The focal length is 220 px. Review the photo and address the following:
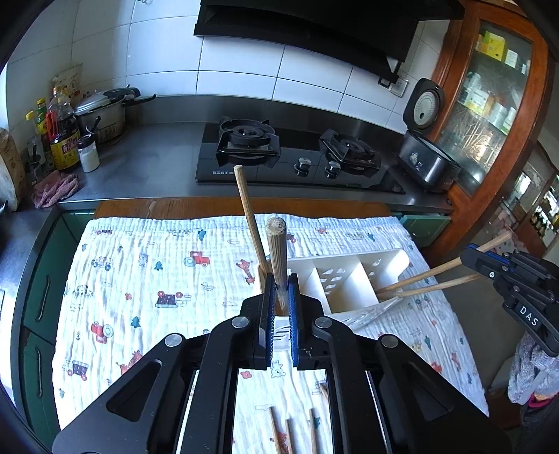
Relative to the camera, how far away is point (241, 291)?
323mm

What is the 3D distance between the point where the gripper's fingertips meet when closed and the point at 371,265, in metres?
0.178

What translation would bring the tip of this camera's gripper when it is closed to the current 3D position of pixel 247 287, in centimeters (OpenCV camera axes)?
(-5.5, 6.4, 19.9)

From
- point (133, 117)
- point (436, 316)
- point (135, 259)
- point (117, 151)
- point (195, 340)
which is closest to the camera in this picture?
point (195, 340)

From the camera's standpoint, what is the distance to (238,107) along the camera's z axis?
799 mm

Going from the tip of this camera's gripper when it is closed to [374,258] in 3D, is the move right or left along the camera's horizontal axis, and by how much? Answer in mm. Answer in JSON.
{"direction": "right", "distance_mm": 117}

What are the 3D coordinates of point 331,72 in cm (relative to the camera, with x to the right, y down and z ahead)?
(22.1, -68.7, 77.0)

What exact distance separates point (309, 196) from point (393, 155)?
0.771 m

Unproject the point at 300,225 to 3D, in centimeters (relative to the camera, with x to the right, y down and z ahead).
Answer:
(3.8, 0.0, 45.5)

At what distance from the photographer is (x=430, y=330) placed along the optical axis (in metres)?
0.321

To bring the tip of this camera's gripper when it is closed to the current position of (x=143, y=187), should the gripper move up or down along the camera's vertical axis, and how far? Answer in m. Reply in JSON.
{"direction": "up", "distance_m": 0.130}

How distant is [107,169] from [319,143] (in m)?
0.817

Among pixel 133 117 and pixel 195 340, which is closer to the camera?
pixel 195 340

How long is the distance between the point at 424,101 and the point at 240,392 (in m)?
1.242

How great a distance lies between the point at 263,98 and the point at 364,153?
0.490 metres

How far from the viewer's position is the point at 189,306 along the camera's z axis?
0.931 feet

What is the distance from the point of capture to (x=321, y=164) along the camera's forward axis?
0.729m

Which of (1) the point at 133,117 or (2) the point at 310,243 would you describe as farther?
(1) the point at 133,117

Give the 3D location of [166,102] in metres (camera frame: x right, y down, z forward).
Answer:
(-0.477, -0.509, 0.691)

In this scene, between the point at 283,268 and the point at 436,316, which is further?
the point at 436,316

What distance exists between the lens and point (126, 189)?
0.438 meters

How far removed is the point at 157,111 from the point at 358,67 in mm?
921

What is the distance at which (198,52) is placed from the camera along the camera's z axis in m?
0.593

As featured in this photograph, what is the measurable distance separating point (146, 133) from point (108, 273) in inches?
24.78

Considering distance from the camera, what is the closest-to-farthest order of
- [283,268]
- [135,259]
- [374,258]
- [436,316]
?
[283,268] → [374,258] → [135,259] → [436,316]

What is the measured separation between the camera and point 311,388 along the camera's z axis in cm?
23.1

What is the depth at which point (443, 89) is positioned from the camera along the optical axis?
2.495 feet
